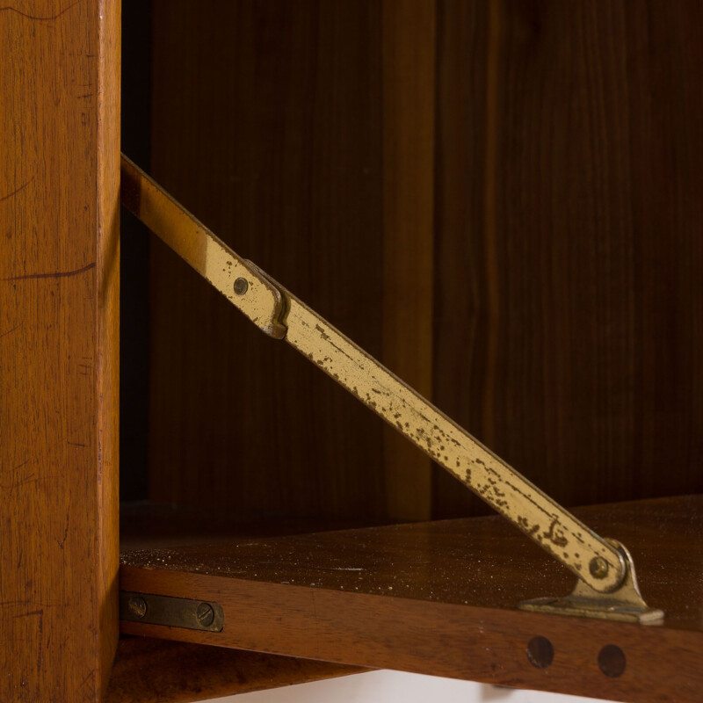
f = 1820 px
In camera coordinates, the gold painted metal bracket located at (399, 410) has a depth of 60.4 centimeters.
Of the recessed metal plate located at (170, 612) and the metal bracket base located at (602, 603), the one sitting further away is the recessed metal plate.
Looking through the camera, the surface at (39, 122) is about 65.7 centimeters away.
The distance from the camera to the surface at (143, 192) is 68.0 centimeters.
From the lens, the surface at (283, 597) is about 61.8 centimeters away.
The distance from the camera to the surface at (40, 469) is 65.1 centimeters.
